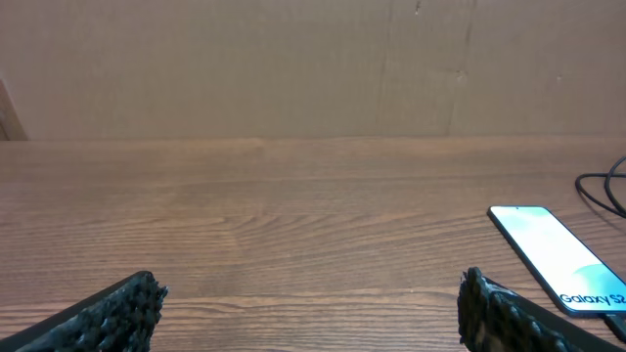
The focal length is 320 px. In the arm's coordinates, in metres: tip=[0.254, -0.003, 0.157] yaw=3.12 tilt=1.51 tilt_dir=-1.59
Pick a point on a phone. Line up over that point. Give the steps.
Phone: pixel (583, 286)
Where the gripper would land: below the image
Gap right in the image ≈ 0.260 m
Gap up in the image ≈ 0.144 m
Image right, in the arm's axes = (cos(yaw), sin(yaw)) = (cos(3.12), sin(3.12)) = (-1.000, 0.022)
Image up, in the arm's axes = (-sin(yaw), cos(yaw)) = (-0.022, -1.000)
Move = gap right × image right + gap up × image up = 0.260 × (-1.000, 0.022) + 0.144 × (-0.022, -1.000) = (-0.263, -0.138) m
Goal = tip + move = (0.254, -0.003) + (-0.263, -0.138) = (-0.009, -0.141) m
Distance to move = √((-0.263)² + (-0.138)²) = 0.297 m
Lined up to begin with (within 0.02 m)? 0.297 ≥ 0.02, so no
